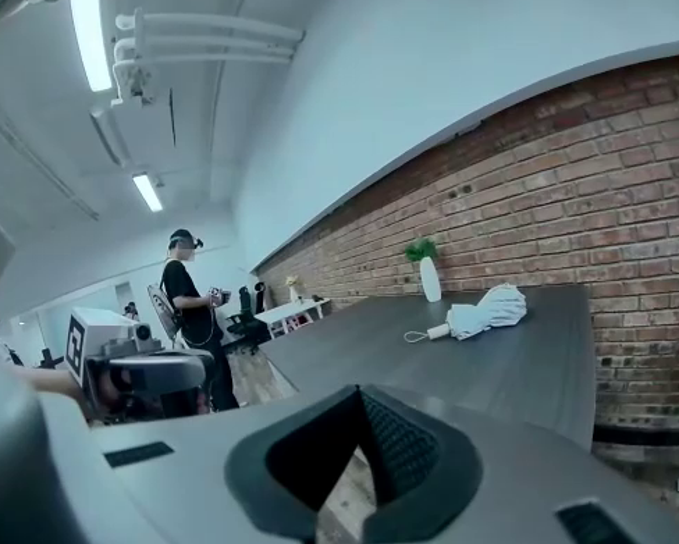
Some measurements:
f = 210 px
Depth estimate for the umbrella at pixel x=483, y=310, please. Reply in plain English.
Depth: 0.49 metres.
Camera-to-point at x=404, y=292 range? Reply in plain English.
About 1.19 metres from the camera.
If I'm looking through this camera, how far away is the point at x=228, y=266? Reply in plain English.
It's 4.35 metres away.
